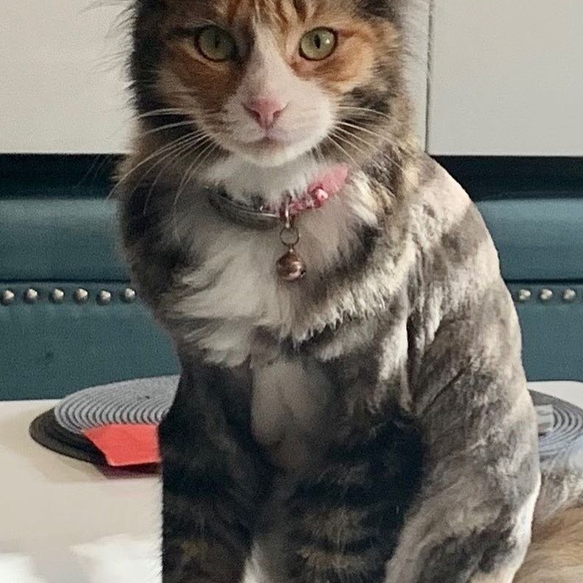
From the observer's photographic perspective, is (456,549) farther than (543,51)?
No

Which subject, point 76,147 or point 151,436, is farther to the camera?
point 76,147

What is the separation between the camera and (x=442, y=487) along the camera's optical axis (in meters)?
0.84

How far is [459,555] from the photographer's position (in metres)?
0.86

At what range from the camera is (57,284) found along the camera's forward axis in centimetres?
218

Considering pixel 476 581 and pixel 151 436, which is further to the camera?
pixel 151 436

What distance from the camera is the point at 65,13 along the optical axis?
7.66 ft

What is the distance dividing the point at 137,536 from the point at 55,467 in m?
0.20

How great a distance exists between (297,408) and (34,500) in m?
0.45

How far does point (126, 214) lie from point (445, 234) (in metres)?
0.18

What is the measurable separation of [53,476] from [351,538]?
526 millimetres

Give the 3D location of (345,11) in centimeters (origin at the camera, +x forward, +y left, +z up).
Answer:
(80, -3, 15)

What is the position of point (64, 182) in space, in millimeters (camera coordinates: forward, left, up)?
(2375, 363, 175)

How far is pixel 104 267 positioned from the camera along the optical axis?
219 centimetres

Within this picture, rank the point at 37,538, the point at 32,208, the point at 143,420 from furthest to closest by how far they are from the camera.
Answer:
the point at 32,208 → the point at 143,420 → the point at 37,538

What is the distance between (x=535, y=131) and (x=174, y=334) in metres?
1.77

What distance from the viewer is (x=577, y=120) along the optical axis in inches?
99.2

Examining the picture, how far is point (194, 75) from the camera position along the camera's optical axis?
0.79m

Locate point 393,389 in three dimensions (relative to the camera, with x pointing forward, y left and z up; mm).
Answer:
(800, -56, -53)

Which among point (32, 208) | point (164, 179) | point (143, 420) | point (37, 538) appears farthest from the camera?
point (32, 208)

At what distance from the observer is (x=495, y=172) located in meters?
2.73

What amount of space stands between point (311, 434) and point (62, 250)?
1401mm

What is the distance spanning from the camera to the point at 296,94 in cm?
77
